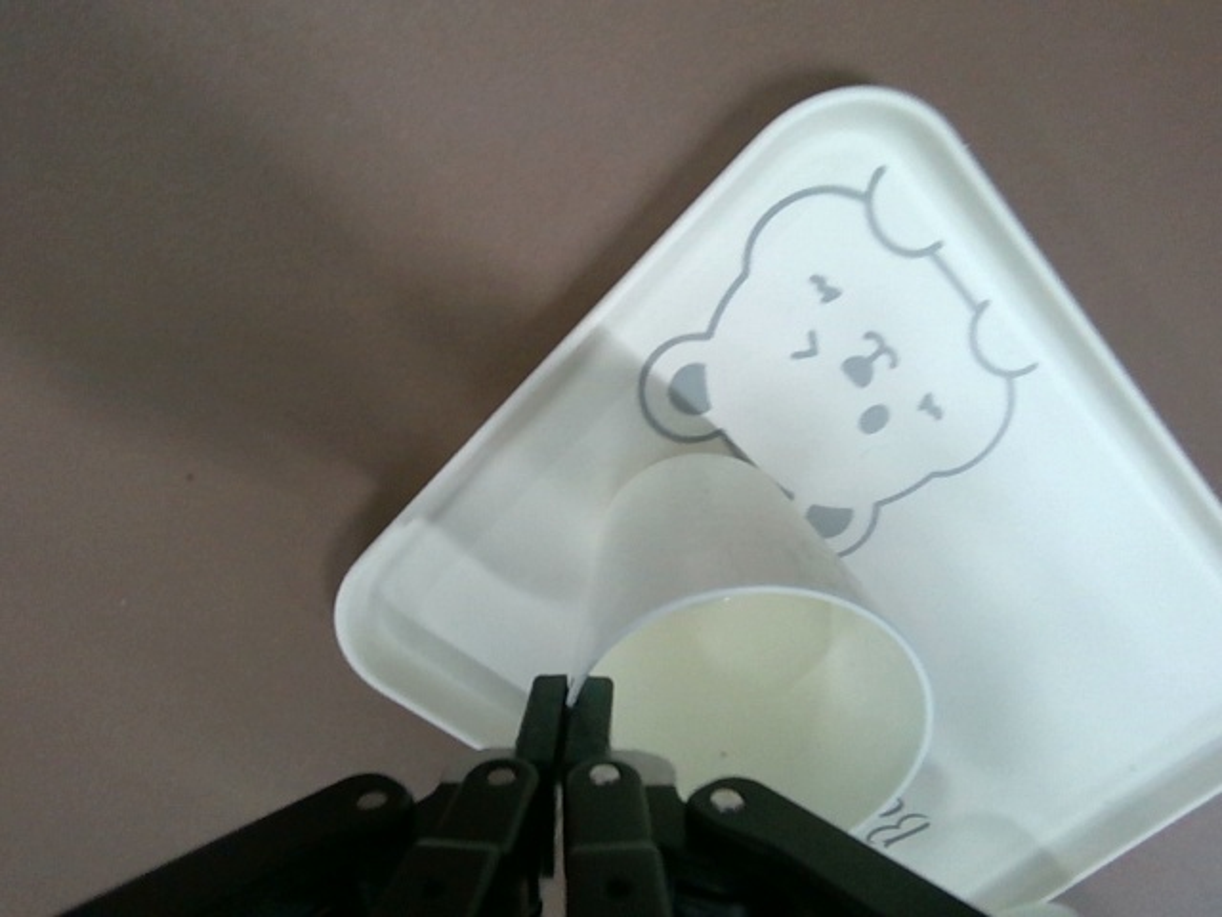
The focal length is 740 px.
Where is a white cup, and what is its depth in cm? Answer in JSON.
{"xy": [749, 658], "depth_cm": 21.4}
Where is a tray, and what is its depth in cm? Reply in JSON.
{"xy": [850, 323], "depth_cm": 20.4}
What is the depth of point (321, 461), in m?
0.210
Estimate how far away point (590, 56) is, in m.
0.175
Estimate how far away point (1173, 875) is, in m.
0.325
